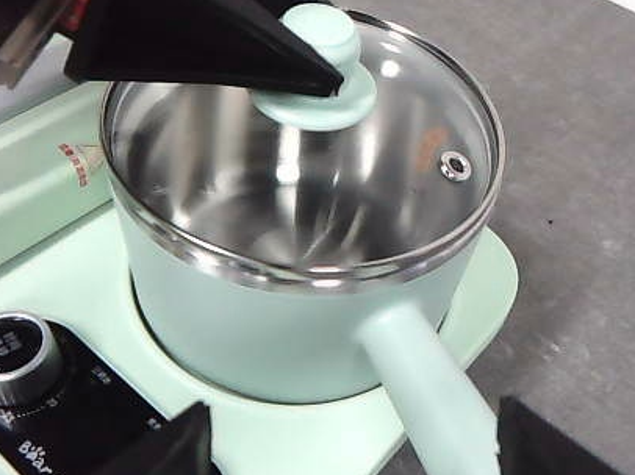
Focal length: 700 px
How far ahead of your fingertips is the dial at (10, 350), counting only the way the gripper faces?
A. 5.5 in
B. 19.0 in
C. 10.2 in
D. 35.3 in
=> A
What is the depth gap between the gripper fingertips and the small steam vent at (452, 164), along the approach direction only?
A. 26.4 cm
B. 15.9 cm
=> B
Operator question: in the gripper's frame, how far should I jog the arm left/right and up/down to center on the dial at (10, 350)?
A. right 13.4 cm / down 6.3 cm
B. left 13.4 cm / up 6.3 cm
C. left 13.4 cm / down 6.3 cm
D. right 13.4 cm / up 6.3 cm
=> C
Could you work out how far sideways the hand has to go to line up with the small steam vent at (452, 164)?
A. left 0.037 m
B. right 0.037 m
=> B
